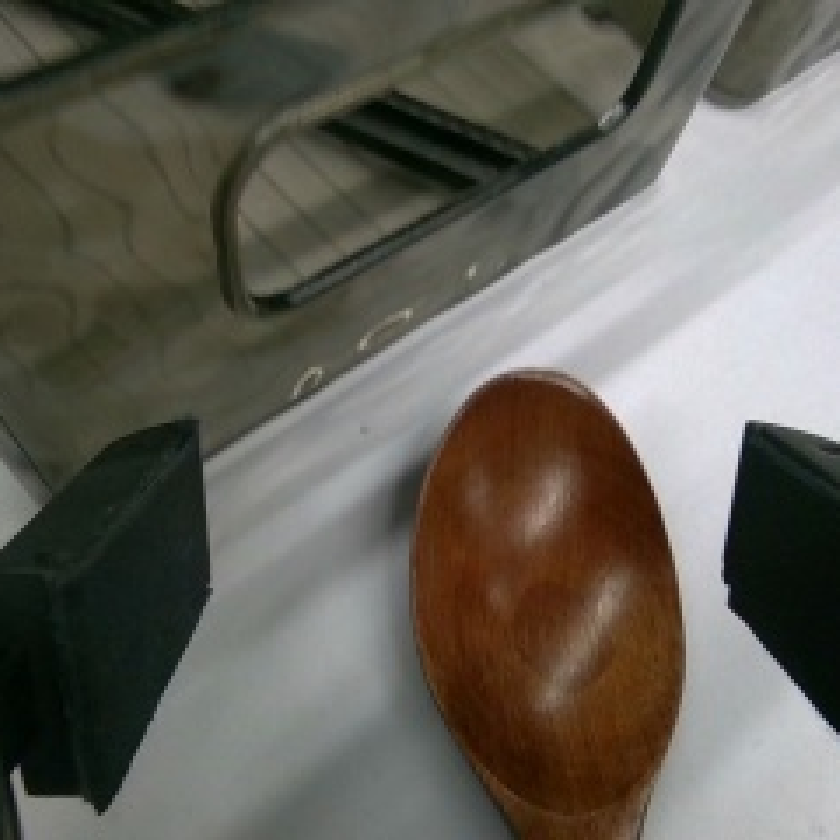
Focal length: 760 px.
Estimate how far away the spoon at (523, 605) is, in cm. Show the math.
Actual size: about 4.2 cm
Opposite edges: (411, 605), (680, 605)
Size in the image = 680 - 411 = 269 px
Depth = focal length * actual size / size in the image = 760 * 4.2 / 269 = 11.9 cm
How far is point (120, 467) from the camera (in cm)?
8.1
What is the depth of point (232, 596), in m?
0.12
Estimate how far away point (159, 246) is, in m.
0.09
